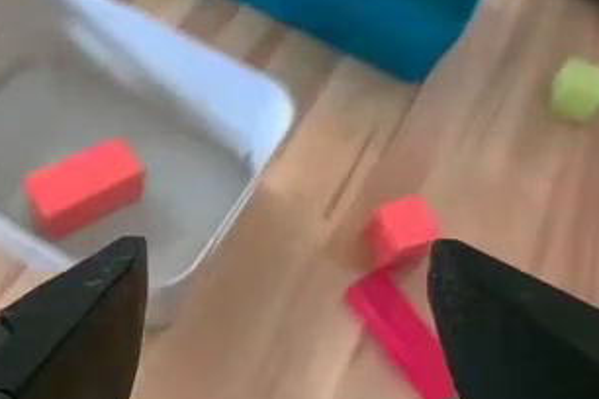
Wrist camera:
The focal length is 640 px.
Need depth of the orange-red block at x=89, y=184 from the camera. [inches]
I'd say 14 in.
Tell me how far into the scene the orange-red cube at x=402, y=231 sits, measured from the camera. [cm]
36 cm or so.
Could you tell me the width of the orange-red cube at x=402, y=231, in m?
Looks like 0.04 m.
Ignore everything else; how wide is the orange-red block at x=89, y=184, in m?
Looks like 0.04 m.
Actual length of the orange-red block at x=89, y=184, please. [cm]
I'd put the orange-red block at x=89, y=184 at 6 cm.
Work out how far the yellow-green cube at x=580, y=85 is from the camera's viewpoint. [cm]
Its depth is about 45 cm.
